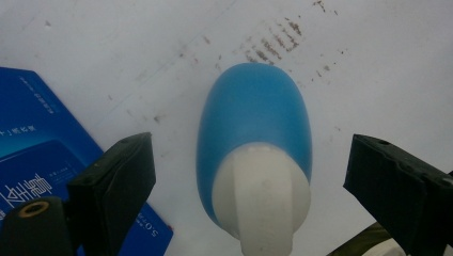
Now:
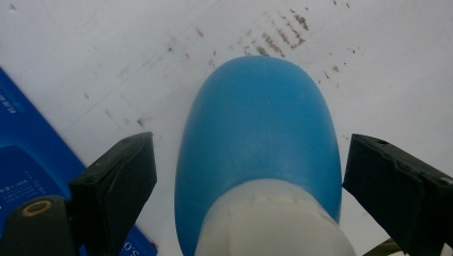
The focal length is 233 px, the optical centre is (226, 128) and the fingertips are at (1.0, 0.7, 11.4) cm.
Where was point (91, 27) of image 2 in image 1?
[113, 38]
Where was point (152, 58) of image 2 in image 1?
[166, 63]
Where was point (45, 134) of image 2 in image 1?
[76, 131]
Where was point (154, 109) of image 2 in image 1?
[168, 107]
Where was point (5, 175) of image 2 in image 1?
[51, 163]
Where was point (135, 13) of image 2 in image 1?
[150, 25]
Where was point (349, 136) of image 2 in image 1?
[348, 133]
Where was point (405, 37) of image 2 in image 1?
[388, 38]
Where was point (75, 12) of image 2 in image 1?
[100, 26]
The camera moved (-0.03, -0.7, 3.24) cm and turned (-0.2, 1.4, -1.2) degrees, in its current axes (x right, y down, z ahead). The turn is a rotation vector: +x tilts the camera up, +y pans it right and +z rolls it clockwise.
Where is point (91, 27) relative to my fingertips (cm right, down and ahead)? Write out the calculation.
Match in image 1: (113, 38)
Lens distortion: small
Corrected for the turn = (113, 38) rotated by (0.2, -1.4, 1.2) degrees = (108, 34)
Shift in x = 108 - 91 = 17 px
Pixels from centre = 108 - 226 = -118 px
Depth = (focal length * move right - pixels from centre * move ahead) / shift = (233 * (-0.03) - (-118) * 3.24) / 17 = (-6.99 - (-382.32)) / 17 = 375.33 / 17 = 22.1 cm
Right of the camera ≈ -13.0 cm
Down from the camera ≈ -9.7 cm
From the fingertips = (right, down, depth) - fingertips = (-13.0, -9.7, 22.1) - (1.0, 0.7, 11.4) = (-14.0, -10.4, 10.7) cm
Between the fingers? no
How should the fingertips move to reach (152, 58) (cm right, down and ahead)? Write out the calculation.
Match in image 1: (166, 63)
Lens distortion: small
Corrected for the turn = (166, 63) rotated by (0.2, -1.4, 1.2) degrees = (161, 60)
Shift in x = 161 - 152 = 9 px, too small to triangulate
Estimated depth ≈ 21.9 cm
Right of the camera ≈ -7.1 cm
Down from the camera ≈ -6.7 cm
From the fingertips = (right, down, depth) - fingertips = (-7.1, -6.7, 21.9) - (1.0, 0.7, 11.4) = (-8.1, -7.4, 10.5) cm
Between the fingers? no
